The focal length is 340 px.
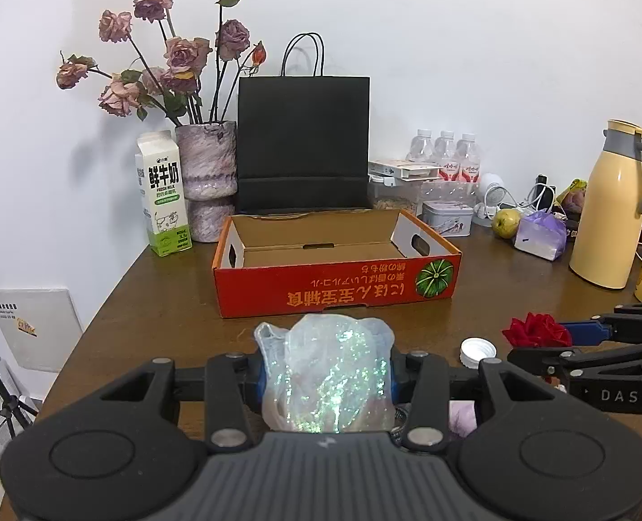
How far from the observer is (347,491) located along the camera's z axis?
0.149 feet

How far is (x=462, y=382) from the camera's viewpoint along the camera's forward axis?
0.095m

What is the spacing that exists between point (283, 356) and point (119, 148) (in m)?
0.759

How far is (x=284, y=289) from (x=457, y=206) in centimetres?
47.6

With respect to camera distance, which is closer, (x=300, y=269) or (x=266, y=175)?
(x=300, y=269)

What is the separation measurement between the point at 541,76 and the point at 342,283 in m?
0.858

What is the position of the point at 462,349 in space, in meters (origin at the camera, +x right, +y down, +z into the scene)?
(0.151, 0.096, 0.329)

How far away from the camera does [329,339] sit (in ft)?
0.405

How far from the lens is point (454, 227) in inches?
27.09

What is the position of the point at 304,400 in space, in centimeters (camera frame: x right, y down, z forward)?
(-0.6, 4.9, 11.0)

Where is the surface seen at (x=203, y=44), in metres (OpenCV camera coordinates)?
(-0.192, -0.347, 0.435)

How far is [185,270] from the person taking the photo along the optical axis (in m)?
0.538

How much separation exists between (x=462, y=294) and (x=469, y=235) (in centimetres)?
28.5

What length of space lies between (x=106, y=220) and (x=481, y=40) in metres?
1.045

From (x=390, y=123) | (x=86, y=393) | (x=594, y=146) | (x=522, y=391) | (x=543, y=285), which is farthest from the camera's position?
(x=594, y=146)

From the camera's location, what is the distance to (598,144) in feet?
2.601

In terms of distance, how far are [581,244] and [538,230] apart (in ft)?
0.330

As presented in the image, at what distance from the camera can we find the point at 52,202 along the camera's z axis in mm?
662

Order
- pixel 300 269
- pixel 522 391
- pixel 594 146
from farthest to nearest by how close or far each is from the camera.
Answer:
pixel 594 146
pixel 300 269
pixel 522 391

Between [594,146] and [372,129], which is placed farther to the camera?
[594,146]

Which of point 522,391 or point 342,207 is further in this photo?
point 342,207

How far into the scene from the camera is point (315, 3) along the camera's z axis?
1.904 ft

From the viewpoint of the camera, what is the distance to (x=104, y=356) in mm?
328
